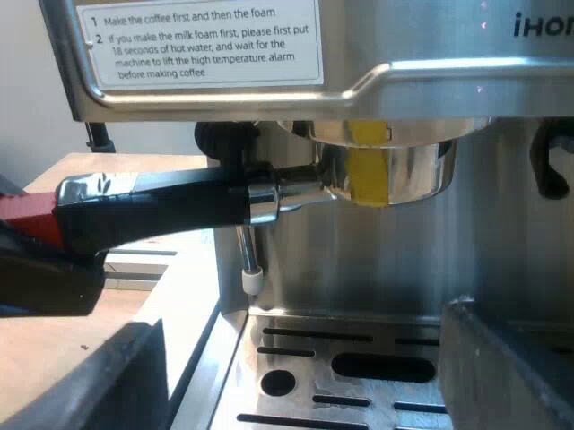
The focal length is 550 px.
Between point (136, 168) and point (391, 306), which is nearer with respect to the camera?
point (391, 306)

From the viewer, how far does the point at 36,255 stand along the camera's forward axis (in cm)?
20.0

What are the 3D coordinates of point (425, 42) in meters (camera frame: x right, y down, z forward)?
(0.035, -0.049, 0.148)

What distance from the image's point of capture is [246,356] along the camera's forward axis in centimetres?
31.9

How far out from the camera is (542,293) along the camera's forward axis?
31.1cm

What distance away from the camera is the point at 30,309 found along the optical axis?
20.7 cm

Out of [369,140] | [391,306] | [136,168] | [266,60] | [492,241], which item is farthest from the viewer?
[136,168]

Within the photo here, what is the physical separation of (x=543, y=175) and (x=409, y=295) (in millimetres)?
129

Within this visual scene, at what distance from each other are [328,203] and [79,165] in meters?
0.526

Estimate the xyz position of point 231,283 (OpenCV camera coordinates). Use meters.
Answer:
(-0.040, 0.037, 0.348)

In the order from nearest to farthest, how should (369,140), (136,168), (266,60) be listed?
(266,60), (369,140), (136,168)

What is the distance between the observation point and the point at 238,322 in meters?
0.345

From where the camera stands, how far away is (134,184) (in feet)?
0.712

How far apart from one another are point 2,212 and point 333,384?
18.1cm

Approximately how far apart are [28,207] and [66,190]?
0.015 m

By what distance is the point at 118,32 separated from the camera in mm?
159

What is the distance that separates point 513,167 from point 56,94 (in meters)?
1.295

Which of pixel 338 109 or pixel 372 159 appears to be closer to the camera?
pixel 338 109

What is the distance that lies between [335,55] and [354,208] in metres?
0.155

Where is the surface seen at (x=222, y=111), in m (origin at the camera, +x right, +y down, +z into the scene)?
(-0.022, -0.035, 0.167)

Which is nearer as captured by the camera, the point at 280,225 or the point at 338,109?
the point at 338,109

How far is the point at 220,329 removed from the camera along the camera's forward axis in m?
0.345

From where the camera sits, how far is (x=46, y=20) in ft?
0.528
